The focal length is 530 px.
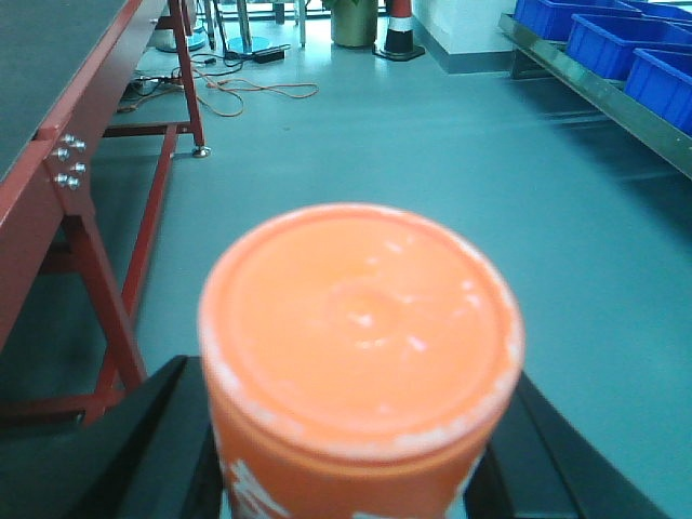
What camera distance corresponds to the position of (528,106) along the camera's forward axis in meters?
2.790

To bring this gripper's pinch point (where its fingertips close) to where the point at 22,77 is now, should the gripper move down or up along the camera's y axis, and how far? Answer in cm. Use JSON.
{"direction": "up", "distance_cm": 28.3}

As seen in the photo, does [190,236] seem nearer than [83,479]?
No

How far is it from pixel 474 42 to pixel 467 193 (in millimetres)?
1371

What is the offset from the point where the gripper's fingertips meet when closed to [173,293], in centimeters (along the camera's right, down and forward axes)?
(-52.7, 16.4, 162.3)

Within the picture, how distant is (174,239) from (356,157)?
0.902m

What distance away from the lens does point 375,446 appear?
0.069 meters

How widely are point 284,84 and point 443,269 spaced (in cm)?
315.7

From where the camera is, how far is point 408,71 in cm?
321.0

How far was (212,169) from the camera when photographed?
237.1cm

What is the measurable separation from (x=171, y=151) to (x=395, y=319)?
2280mm

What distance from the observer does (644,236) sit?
1901mm

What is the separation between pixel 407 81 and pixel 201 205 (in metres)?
1.558

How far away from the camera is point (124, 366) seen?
1.092 metres

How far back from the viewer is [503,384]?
7.8 cm

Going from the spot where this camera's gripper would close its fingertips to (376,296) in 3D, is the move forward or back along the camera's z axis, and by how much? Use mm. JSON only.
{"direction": "back", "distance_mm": 36}

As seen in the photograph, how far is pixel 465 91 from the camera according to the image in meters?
2.966

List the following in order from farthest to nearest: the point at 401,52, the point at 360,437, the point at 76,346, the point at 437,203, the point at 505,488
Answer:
the point at 401,52 > the point at 437,203 > the point at 76,346 > the point at 505,488 > the point at 360,437

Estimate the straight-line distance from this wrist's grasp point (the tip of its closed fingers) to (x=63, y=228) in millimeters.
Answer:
887

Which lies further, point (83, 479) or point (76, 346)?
point (76, 346)

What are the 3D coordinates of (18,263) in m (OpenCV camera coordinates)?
(-0.404, 0.037, 0.686)

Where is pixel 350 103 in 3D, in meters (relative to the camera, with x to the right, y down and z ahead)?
(0.086, -0.710, 2.888)

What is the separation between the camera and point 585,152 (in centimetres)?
238.3

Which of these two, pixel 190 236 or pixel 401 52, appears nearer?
pixel 190 236

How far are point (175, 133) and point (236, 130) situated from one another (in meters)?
0.395

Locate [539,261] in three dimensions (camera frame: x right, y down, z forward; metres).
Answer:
(0.694, 0.091, 1.821)

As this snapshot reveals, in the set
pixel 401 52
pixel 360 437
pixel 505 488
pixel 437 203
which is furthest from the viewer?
pixel 401 52
